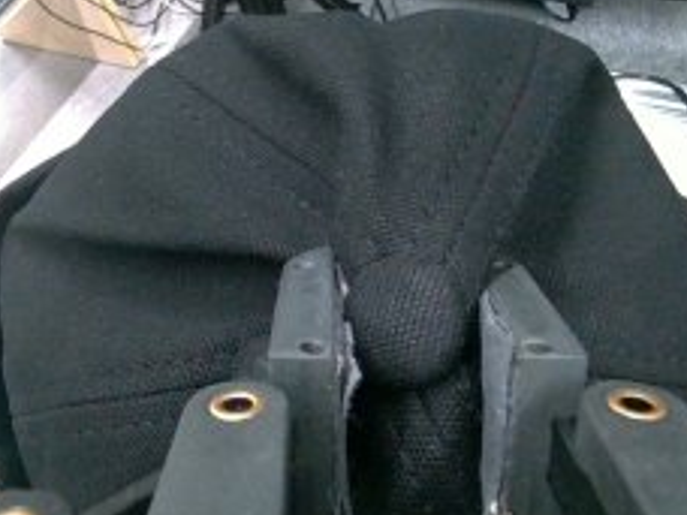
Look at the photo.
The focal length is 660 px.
The surface at (x=131, y=399) appears at a camera distance of 10.9cm.
The surface at (x=661, y=88) appears at a camera distance of 130.7cm.
The surface at (x=492, y=326) appears at a camera distance of 8.9cm.
The surface at (x=402, y=248) appears at a camera distance of 10.8cm.
The surface at (x=444, y=97) appears at a camera distance of 13.3cm.
The surface at (x=625, y=287) appears at a camera distance of 11.8cm.
Measured point to point, the surface at (x=625, y=287) and the surface at (x=492, y=326) are 4.2cm apart.
The range from the camera to the surface at (x=366, y=456) is 9.5cm.
